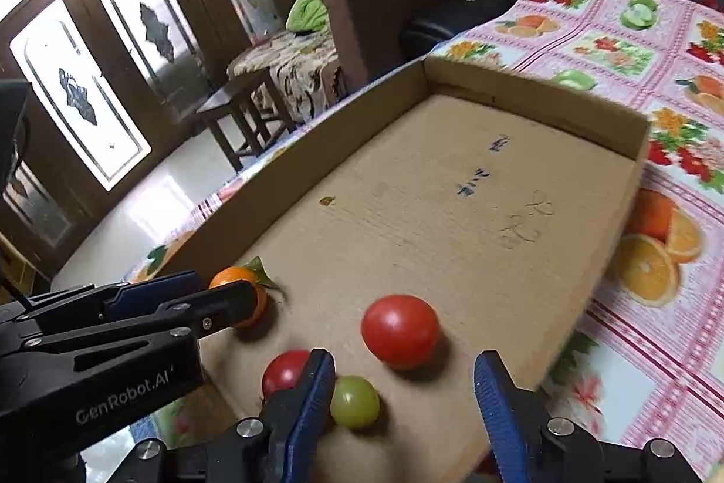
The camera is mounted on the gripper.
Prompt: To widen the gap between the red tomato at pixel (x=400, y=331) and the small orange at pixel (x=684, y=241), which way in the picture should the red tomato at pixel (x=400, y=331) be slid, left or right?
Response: left

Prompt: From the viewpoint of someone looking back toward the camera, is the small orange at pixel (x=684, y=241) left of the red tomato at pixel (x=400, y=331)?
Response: yes

